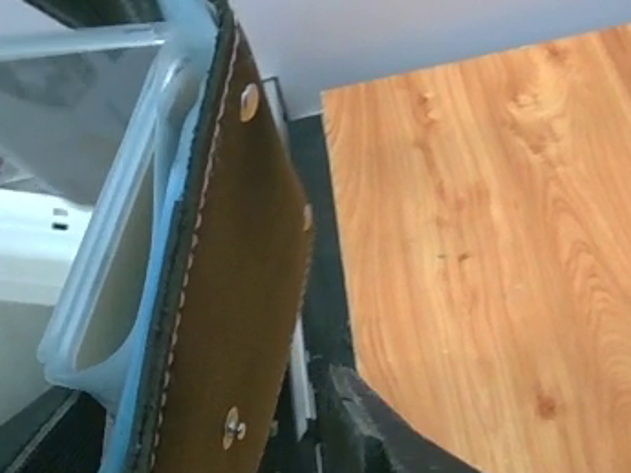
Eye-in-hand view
Looking through the camera, pixel 604,150 is about 62.4 cm away.
In the comparison between pixel 577,229 and pixel 266,210, the closer to the camera is pixel 266,210.
Between pixel 401,402 and pixel 416,172, the one that comes first in depth is pixel 401,402.
